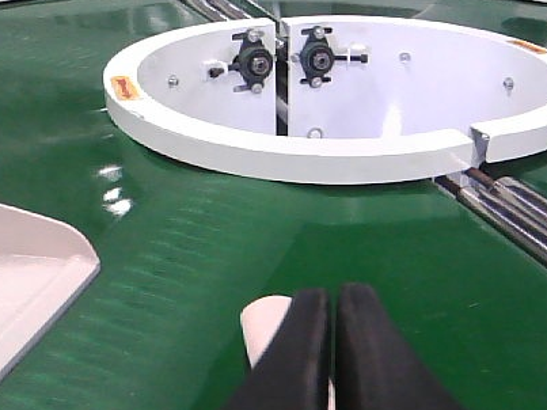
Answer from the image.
* **the surface at column 524, row 11 z-depth:** 142.6 centimetres.
* **greater camera distance (the surface at column 257, row 45, the surface at column 126, row 155):** The surface at column 257, row 45.
* **the surface at column 30, row 80 rearward offset from the surface at column 113, row 264:** 39.0 centimetres.
